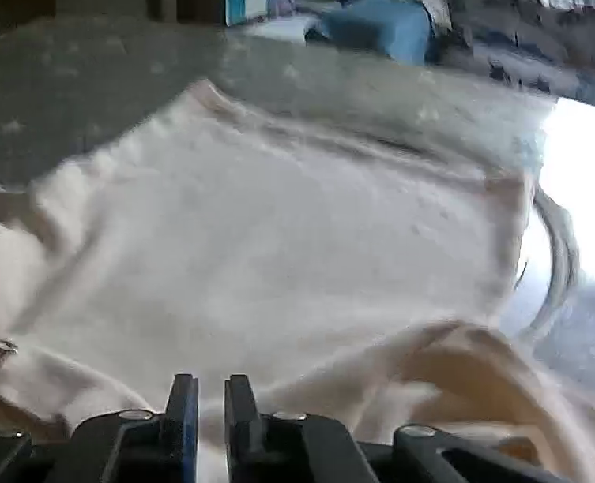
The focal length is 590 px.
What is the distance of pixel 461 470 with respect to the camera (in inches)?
3.32

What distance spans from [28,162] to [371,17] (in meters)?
1.218

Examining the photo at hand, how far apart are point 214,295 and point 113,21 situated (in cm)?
64.4

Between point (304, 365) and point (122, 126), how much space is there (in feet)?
0.972

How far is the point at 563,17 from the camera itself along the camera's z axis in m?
1.617

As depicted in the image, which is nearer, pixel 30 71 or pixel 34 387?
pixel 34 387

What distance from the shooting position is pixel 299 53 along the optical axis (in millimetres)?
662

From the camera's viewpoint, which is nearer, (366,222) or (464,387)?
(464,387)

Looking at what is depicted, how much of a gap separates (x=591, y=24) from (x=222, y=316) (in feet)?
5.838

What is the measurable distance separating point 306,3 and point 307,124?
13.942ft

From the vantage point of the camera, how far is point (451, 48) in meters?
1.701

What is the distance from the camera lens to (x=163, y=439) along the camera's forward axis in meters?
0.104

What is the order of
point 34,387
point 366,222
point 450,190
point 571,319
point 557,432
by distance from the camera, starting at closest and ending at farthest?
point 34,387
point 557,432
point 571,319
point 366,222
point 450,190

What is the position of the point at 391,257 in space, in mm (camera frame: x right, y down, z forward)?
(53, 9, 330)

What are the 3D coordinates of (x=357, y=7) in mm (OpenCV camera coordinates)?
(177, -629, 1498)

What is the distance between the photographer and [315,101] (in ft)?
1.738

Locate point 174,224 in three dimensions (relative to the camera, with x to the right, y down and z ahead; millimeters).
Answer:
(-72, -10, 341)

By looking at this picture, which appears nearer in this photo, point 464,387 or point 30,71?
point 464,387

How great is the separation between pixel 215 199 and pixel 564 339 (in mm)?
225

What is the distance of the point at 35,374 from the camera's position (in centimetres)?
17.3

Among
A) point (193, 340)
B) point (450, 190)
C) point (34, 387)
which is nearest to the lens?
point (34, 387)

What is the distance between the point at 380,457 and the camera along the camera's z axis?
0.301ft

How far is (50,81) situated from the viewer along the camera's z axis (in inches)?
21.99
